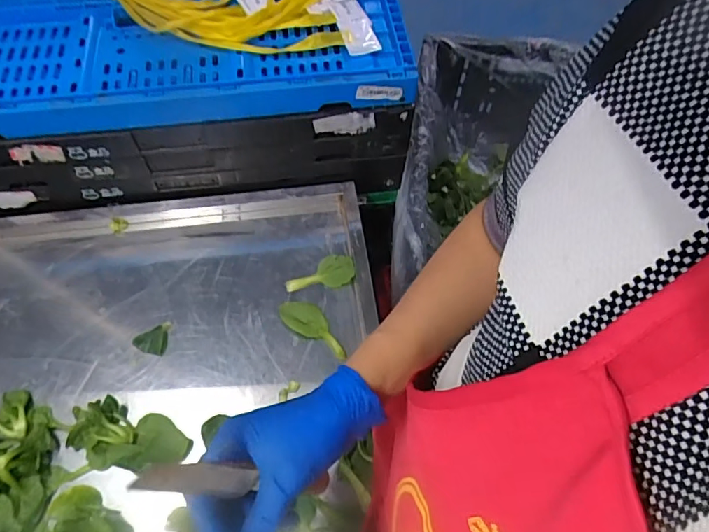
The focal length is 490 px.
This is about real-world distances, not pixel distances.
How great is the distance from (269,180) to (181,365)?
0.858ft

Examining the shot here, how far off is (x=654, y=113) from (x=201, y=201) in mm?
556

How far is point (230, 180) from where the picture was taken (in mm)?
645

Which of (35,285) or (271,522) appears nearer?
(271,522)

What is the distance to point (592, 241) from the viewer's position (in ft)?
0.680

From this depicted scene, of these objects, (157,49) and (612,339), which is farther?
(157,49)

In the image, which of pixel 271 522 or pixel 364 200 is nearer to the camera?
pixel 271 522

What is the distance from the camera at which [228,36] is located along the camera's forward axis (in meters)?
0.562

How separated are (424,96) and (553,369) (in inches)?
25.24

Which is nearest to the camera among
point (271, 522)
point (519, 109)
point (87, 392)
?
point (271, 522)

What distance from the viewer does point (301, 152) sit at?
617 mm

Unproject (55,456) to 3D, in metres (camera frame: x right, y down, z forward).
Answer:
(-0.321, 0.205, 0.516)

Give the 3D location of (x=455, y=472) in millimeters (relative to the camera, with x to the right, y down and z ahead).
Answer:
(54, 111, 268)

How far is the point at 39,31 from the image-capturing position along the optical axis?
57.7 centimetres

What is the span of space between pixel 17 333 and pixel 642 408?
2.125 ft

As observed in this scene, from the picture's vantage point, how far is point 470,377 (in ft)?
0.891

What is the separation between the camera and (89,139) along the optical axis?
21.58 inches

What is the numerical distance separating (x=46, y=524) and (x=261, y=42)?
0.555 metres

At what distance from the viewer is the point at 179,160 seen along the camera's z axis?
59.7cm

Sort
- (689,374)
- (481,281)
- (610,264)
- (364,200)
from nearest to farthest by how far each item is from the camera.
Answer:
(689,374) < (610,264) < (481,281) < (364,200)

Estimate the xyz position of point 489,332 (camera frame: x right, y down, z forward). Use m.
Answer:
(0.069, 0.034, 0.255)

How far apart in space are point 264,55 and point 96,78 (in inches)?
7.50

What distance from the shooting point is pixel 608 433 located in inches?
7.20
